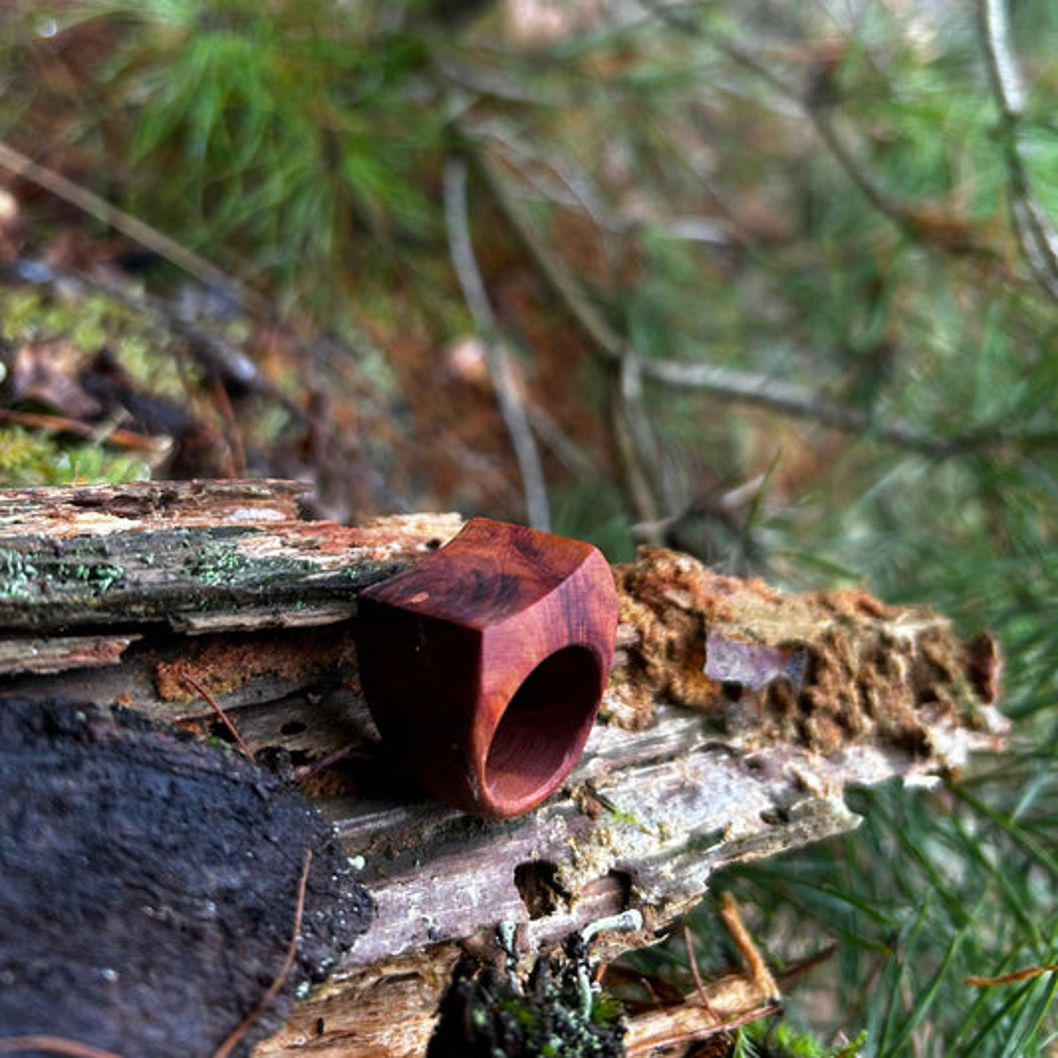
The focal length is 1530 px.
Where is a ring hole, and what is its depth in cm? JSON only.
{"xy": [544, 727], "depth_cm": 17.2}
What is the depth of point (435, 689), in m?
0.16
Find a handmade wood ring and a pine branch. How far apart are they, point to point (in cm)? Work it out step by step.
Handmade wood ring: at (489, 661), depth ~ 15.2 cm
Pine branch: at (493, 338), depth ~ 29.6 cm
Difference in the image plane ~ 5.0 cm
Depth difference = 29.6 - 15.2 = 14.4 cm
Straight-line distance = sqrt(difference in the image plane**2 + depth difference**2) = sqrt(5.0**2 + 14.4**2) = 15.2 cm
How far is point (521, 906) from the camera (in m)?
0.17
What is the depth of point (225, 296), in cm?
27.3
